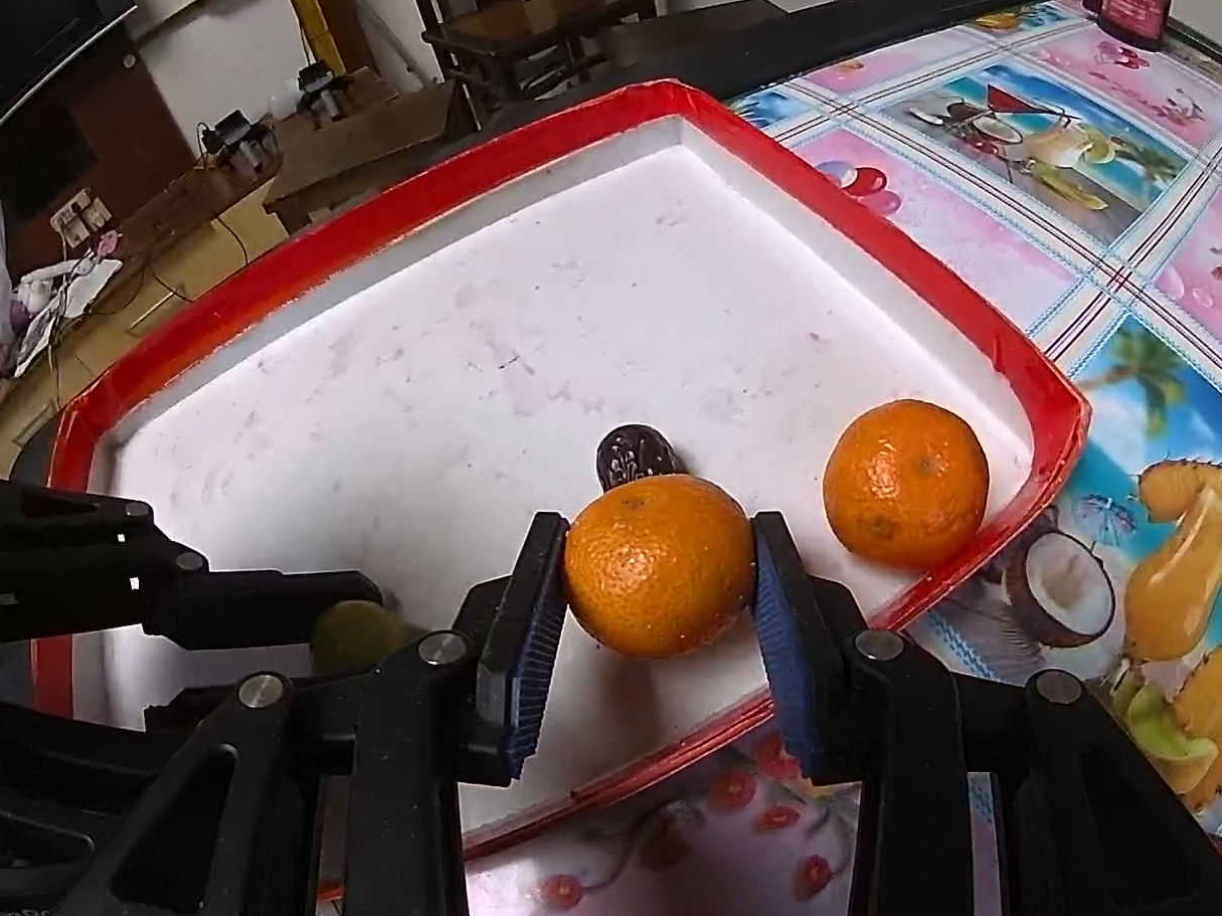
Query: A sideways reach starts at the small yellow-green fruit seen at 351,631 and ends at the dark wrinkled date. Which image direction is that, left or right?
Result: right
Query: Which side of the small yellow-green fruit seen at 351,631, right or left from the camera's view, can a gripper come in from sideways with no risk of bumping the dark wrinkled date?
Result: left
